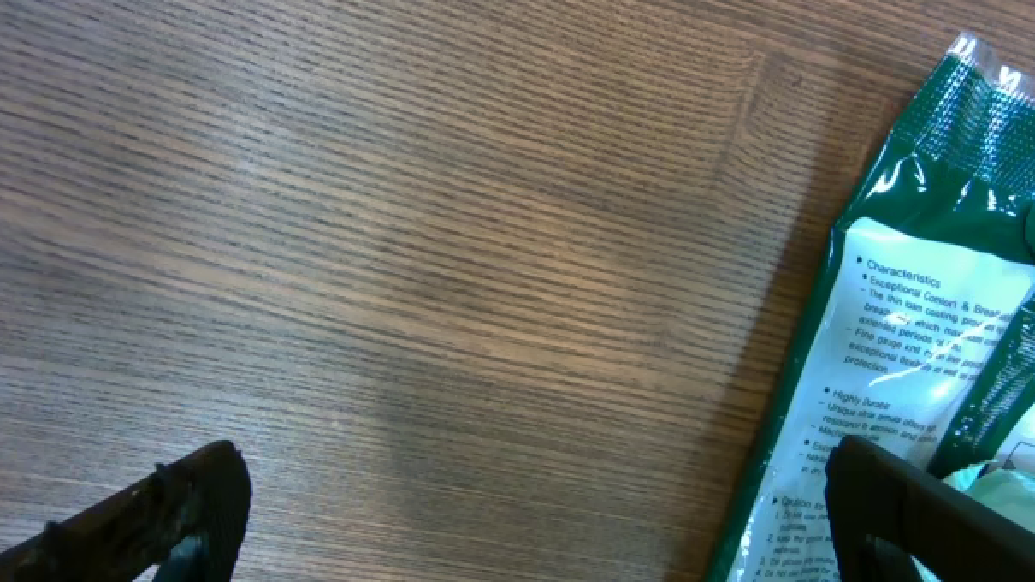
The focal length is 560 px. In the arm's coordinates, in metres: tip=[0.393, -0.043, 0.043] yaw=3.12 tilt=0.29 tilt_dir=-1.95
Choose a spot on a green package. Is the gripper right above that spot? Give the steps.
Green package: at (934, 350)
Where the gripper would land: (514, 366)
Gap right in the image ≈ 0.110 m
Gap up in the image ≈ 0.005 m
Image right, in the arm's axes = (cos(yaw), sin(yaw)) = (cos(3.12), sin(3.12)) = (-1.000, 0.022)
Image up, in the arm's axes = (-sin(yaw), cos(yaw)) = (-0.022, -1.000)
Move = gap right × image right + gap up × image up = 0.110 × (-1.000, 0.022) + 0.005 × (-0.022, -1.000) = (-0.110, -0.003) m
Goal = tip + move = (0.393, -0.043) + (-0.110, -0.003) = (0.283, -0.046) m
Length of the move = √((-0.110)² + (-0.003)²) = 0.110 m
Lined up (within 0.02 m)? 0.110 ≥ 0.02, so no
